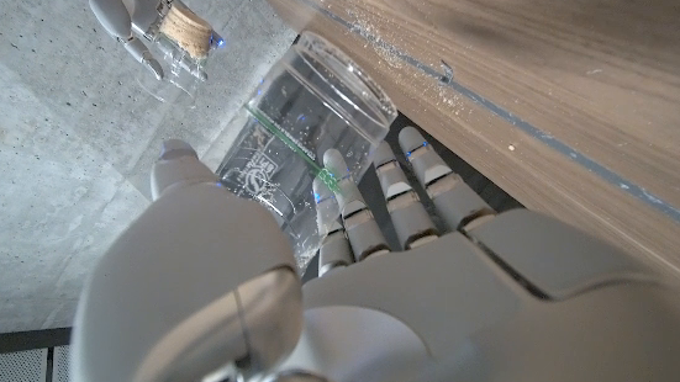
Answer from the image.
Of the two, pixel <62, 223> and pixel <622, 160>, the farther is pixel <62, 223>.
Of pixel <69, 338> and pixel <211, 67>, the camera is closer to pixel <211, 67>.
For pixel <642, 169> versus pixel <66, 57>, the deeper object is pixel <66, 57>.
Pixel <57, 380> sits 42.1 inches from the camera.
